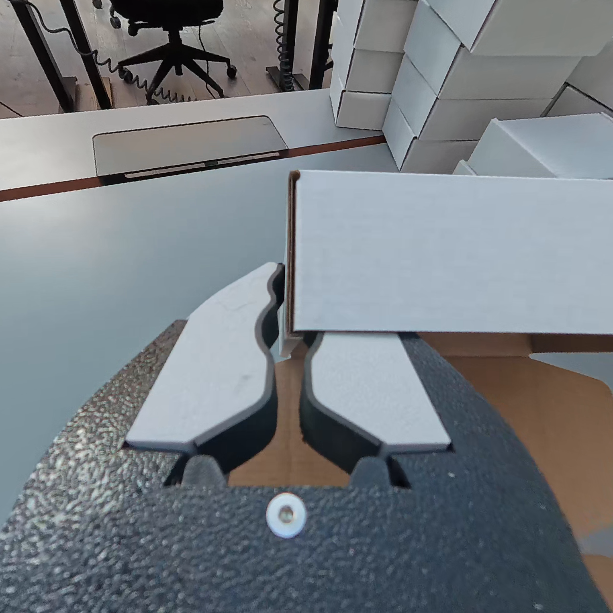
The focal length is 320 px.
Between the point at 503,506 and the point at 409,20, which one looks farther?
the point at 409,20

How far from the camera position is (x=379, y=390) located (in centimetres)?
7.5

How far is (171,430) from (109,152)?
1.550ft

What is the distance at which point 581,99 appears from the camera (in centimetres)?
40.8

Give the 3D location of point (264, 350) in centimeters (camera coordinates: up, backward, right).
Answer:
(-1.1, -8.4, -1.1)

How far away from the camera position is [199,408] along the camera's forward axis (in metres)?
0.069

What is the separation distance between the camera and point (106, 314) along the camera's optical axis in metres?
0.287

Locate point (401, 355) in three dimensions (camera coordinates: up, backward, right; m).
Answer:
(-0.012, -0.084, 0.024)

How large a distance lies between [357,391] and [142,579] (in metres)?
0.049

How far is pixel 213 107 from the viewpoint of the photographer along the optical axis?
0.494 m

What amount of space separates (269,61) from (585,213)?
2677 mm

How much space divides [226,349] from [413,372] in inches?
1.84

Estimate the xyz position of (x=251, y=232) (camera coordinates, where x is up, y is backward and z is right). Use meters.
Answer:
(0.085, -0.364, -0.065)

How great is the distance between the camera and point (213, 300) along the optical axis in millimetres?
100

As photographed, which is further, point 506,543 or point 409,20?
point 409,20

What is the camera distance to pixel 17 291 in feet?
0.938

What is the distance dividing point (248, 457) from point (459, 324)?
64 millimetres

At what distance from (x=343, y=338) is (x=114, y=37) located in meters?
3.064

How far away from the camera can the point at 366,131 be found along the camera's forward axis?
1.666ft

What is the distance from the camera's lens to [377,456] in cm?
6.4
